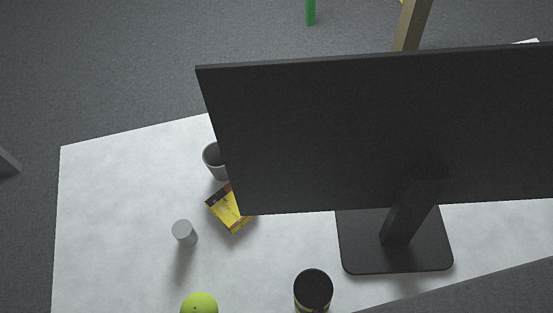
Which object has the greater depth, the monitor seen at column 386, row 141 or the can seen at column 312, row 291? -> the can
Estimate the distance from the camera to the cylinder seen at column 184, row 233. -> 77.8 cm
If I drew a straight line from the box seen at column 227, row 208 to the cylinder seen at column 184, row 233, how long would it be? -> 10.5 cm
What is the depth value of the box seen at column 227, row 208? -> 83.7 cm
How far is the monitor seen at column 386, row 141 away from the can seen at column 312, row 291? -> 28.2 cm
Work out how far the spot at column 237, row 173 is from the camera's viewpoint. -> 57.8 cm
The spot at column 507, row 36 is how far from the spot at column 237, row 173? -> 220.2 cm
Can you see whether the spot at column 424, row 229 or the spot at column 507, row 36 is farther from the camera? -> the spot at column 507, row 36
